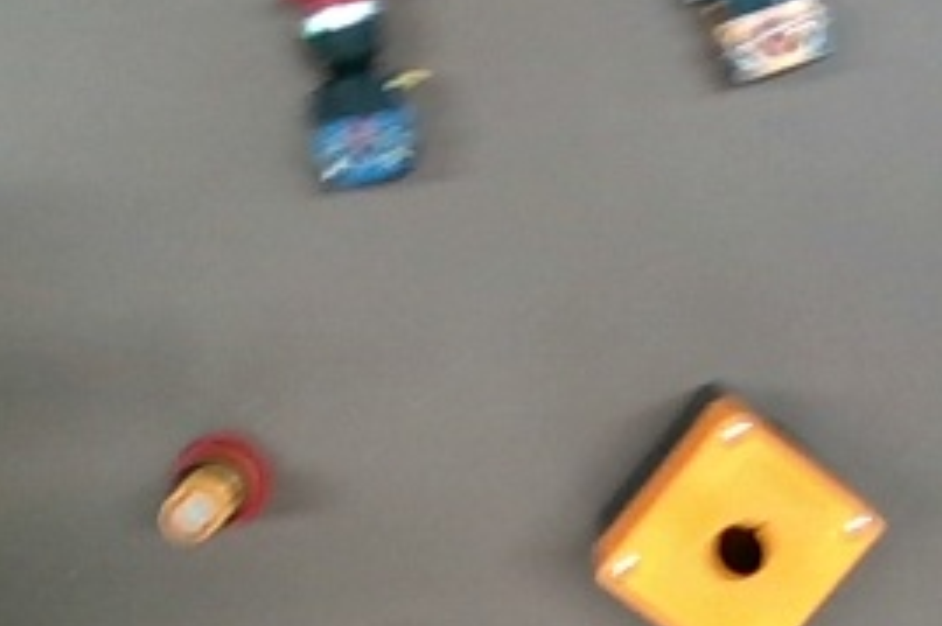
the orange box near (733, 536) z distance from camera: 19.8 inches
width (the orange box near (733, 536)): 3.1 inches
